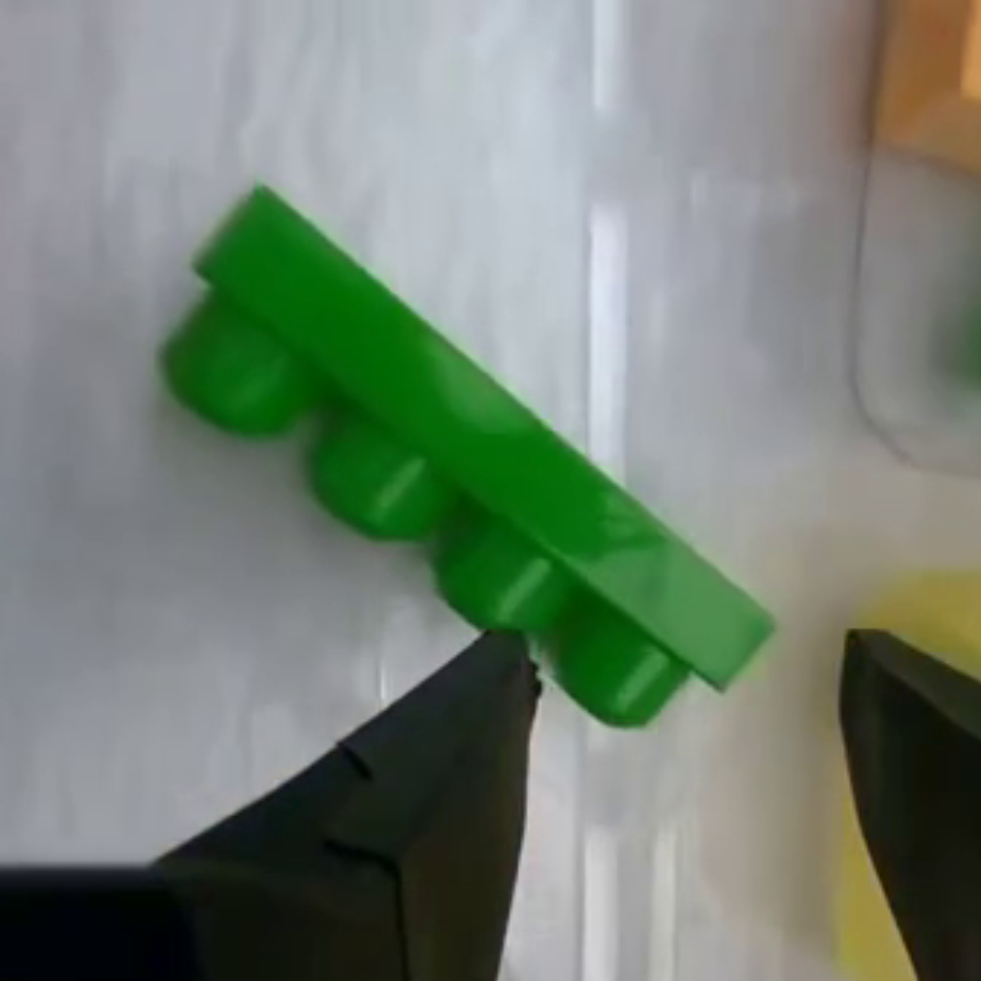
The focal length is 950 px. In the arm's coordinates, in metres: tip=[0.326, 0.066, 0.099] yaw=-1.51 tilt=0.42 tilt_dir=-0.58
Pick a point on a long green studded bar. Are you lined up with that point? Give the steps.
Long green studded bar: at (458, 464)
Going straight down, the gripper lands at: (543, 609)
Error right in the image ≈ -0.017 m
Error up in the image ≈ 0.028 m
Image right, in the arm's axes = (cos(yaw), sin(yaw)) = (cos(-1.51), sin(-1.51)) = (0.061, -0.998)
Image up, in the arm's axes = (-sin(yaw), cos(yaw)) = (0.998, 0.061)
Move = error right * image right + error up * image up = -0.017 * (0.061, -0.998) + 0.028 * (0.998, 0.061) = (0.027, 0.019) m
New position = tip + move = (0.326, 0.066) + (0.027, 0.019) = (0.353, 0.085) m
Distance to move = sqrt(0.027^2 + 0.019^2) = 0.033 m
Lined up (within 0.02 m)? 0.033 >= 0.02, so no
